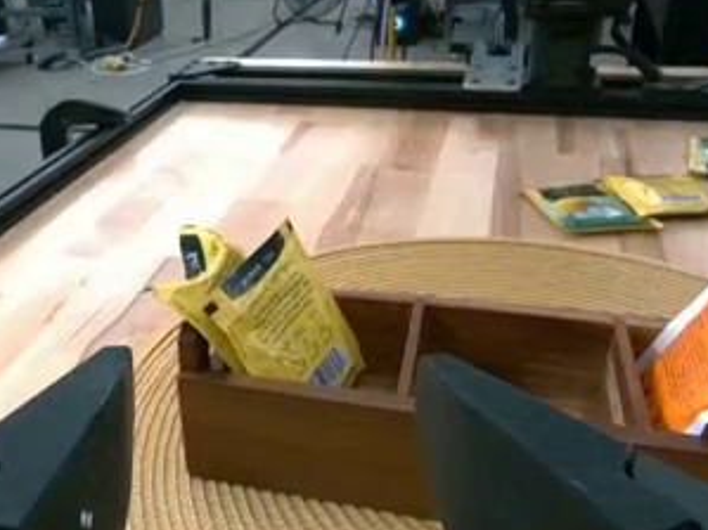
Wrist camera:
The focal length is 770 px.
the point at (657,233) distance from lens	50.7 cm
nearer to lens (the point at (192,145) / the point at (313,207))	The point at (313,207)
the point at (143,164) camera range	59.6 cm
camera depth of the point at (365,495)	28.8 cm
closer to camera (the point at (342,322) vs the point at (245,199))	The point at (342,322)
estimated 3D distance, the point at (143,164) to the point at (192,145)	5.5 cm
